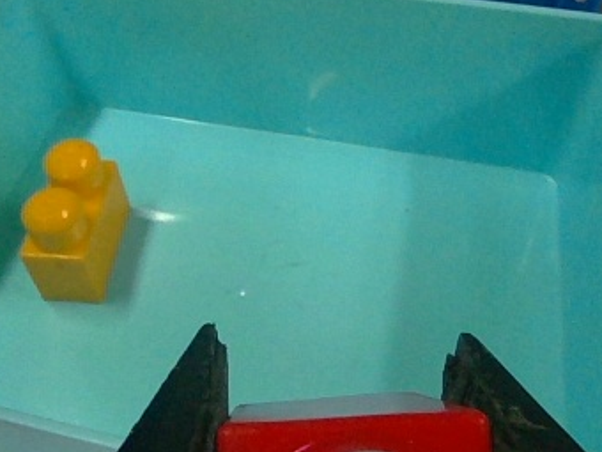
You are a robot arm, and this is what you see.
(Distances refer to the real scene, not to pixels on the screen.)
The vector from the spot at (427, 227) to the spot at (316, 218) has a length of 2.2 in.
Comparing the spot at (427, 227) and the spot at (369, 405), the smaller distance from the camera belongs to the spot at (369, 405).
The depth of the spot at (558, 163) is 14.7 in.
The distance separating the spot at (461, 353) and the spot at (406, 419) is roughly 0.7 in.
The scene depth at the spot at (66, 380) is 12.3 in.
